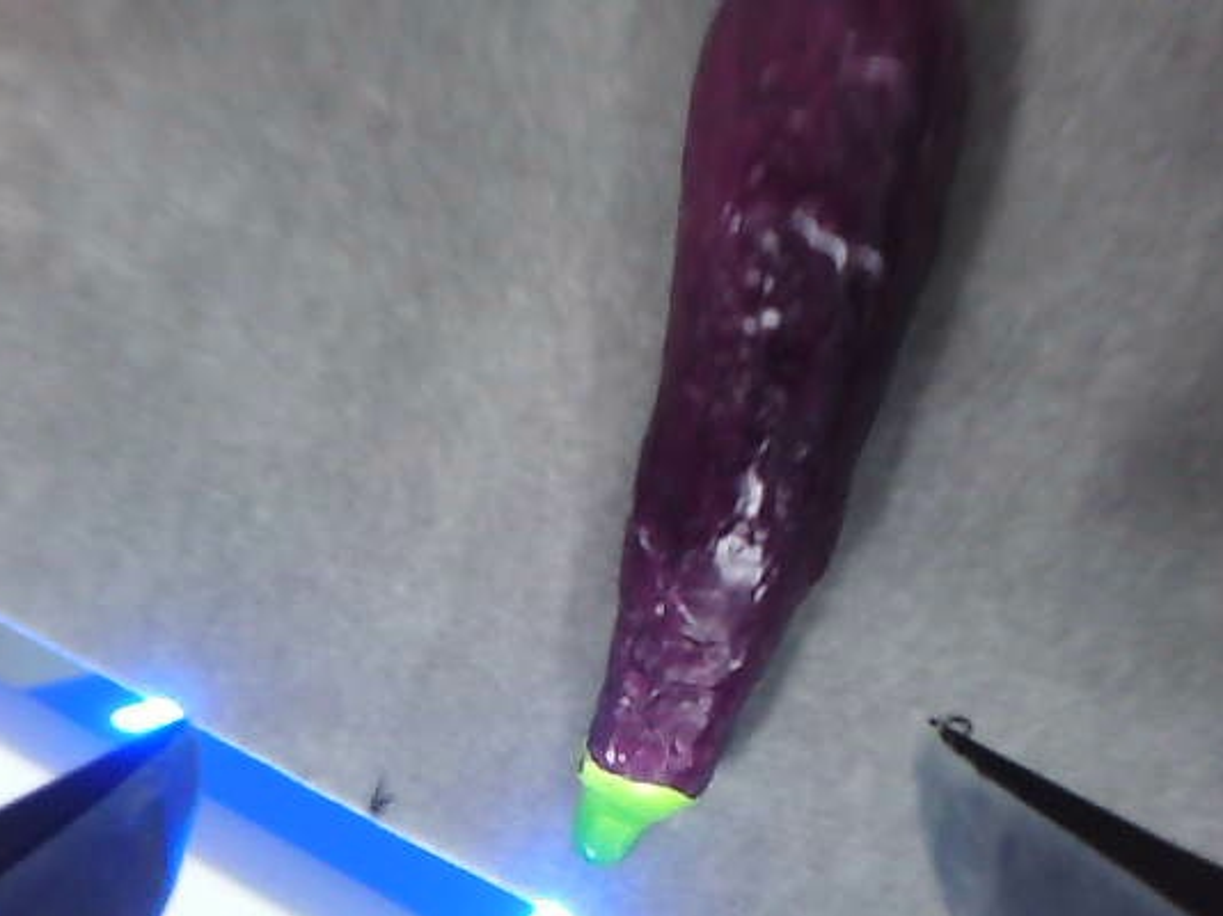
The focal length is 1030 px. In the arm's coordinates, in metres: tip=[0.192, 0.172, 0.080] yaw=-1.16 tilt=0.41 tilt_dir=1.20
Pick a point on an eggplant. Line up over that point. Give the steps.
Eggplant: at (791, 392)
Spot straight below the gripper: (644, 674)
Offset right in the image ≈ 0.024 m
Offset up in the image ≈ 0.047 m
Image right, in the arm's axes = (cos(yaw), sin(yaw)) = (cos(-1.16), sin(-1.16)) = (0.399, -0.917)
Image up, in the arm's axes = (-sin(yaw), cos(yaw)) = (0.917, 0.399)
Move = offset right · image right + offset up · image up = 0.024 · (0.399, -0.917) + 0.047 · (0.917, 0.399) = (0.053, -0.003) m
Target = tip + move = (0.192, 0.172) + (0.053, -0.003) = (0.245, 0.169) m
Distance to move = √(0.053² + (-0.003)²) = 0.053 m
Lined up before moving (within 0.02 m)? 0.053 ≥ 0.02, so no
